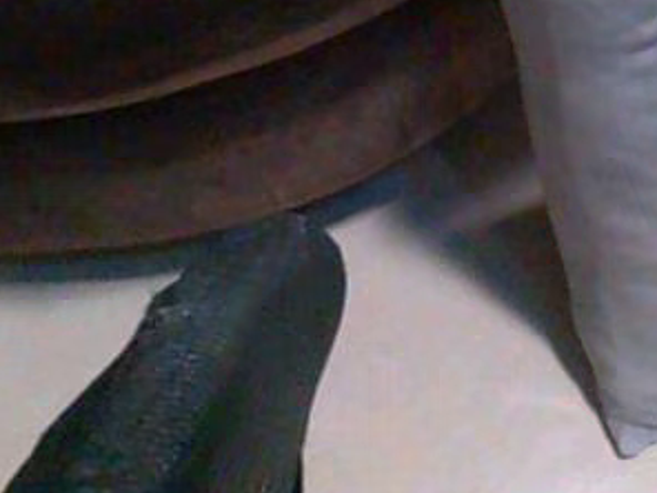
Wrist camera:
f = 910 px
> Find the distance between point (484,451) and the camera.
535 mm.
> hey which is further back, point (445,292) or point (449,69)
Point (445,292).
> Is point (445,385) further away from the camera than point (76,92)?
Yes.
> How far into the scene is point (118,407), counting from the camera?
69 mm.
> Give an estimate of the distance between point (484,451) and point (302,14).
286 mm.
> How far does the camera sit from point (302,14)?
379 mm.
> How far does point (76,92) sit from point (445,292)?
269 mm.
